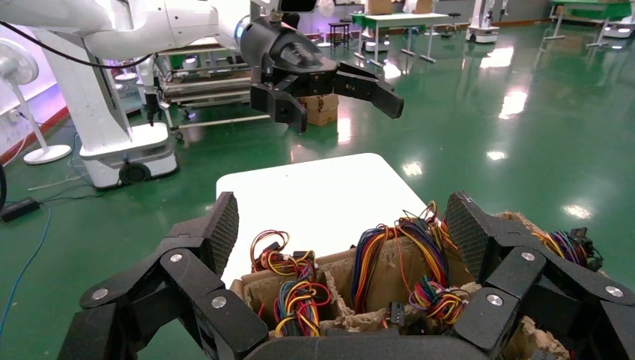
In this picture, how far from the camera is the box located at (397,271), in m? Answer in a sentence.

In camera coordinates, the box located at (397,271) has a depth of 0.403 m.

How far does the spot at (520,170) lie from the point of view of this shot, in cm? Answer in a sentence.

Relative to the camera, the spot at (520,170) sits at a depth of 210.5 cm.

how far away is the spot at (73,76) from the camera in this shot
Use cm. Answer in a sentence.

In this image, the depth of the spot at (73,76) is roughly 159.9 cm.

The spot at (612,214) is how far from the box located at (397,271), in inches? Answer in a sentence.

The vector from the box located at (397,271) to the spot at (612,214) has a length of 77.4 in.

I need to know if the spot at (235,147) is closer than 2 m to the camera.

No.

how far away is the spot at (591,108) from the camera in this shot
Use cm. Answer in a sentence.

The spot at (591,108) lies at roughly 287.8 cm from the camera.

